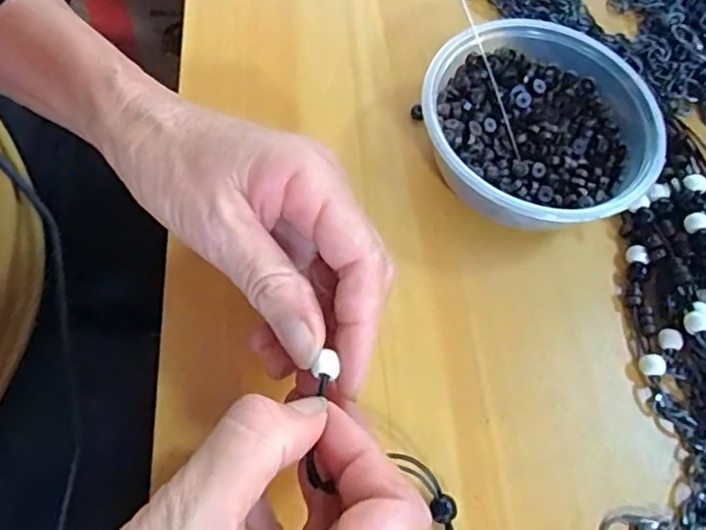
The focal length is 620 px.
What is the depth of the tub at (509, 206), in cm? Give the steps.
Edges: (423, 123), (664, 123)
Real span ~ 11.8 cm
Span in pixels = 664 - 423 = 241 px
Depth = focal length * real span / span in pixels = 620 * 11.8 / 241 = 30.4 cm
